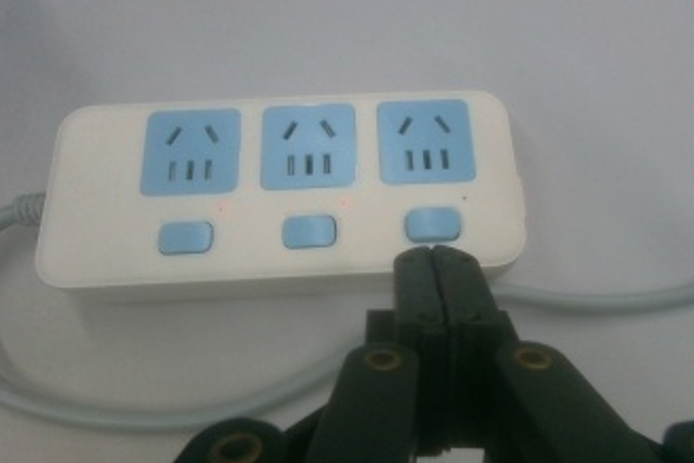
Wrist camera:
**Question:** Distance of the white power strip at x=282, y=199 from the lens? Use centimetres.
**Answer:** 16.0 centimetres

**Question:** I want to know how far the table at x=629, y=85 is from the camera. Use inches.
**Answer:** 8.3 inches

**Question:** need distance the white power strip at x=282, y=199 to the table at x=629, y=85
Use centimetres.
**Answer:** 16.7 centimetres

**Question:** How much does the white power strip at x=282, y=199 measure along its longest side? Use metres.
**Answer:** 0.167 metres

